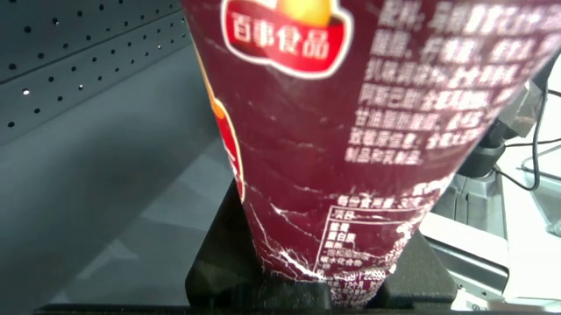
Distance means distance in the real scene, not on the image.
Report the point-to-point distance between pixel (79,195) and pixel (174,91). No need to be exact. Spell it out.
Seventeen centimetres
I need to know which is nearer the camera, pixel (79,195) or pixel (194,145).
Pixel (79,195)
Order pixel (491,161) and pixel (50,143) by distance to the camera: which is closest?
Pixel (50,143)
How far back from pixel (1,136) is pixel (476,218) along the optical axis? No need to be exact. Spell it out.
Twenty centimetres
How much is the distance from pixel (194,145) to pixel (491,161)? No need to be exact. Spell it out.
Forty-seven centimetres
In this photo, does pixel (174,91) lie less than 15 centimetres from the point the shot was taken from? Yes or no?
No
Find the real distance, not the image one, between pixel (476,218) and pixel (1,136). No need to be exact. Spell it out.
Sixty-one centimetres
